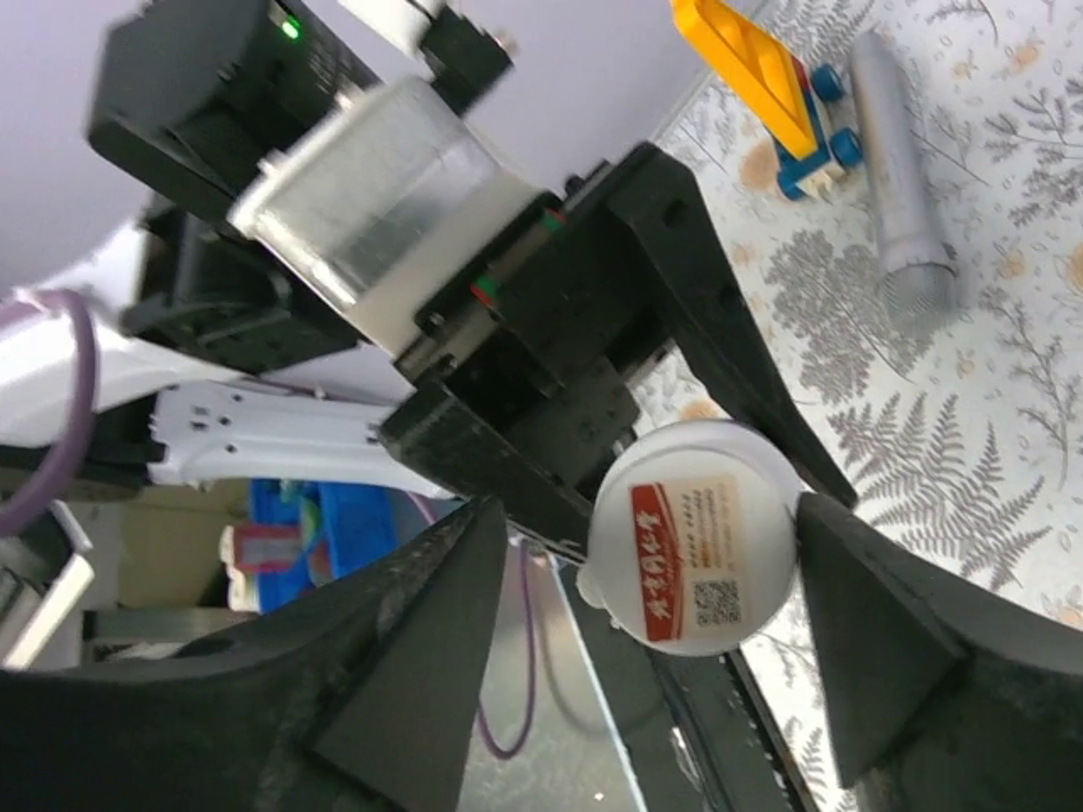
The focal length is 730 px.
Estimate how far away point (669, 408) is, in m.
0.618
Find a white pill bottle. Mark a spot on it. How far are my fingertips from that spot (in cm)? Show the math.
Where the fingertips would meet: at (649, 504), depth ≈ 14.9 cm
White pill bottle: at (689, 567), depth ≈ 14.6 cm
Ahead = object depth − fingertip depth = 14.6 − 14.9 = -0.3 cm
Right of the fingertips ≈ 0.8 cm
Down from the fingertips ≈ 1.2 cm
Straight-line distance = √(ahead² + right² + down²) = √((-0.3)² + 0.8² + 1.2²) = 1.5 cm
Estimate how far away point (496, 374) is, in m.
0.215
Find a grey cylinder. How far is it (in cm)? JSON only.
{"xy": [918, 283], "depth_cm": 43.9}
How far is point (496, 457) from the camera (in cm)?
19.3
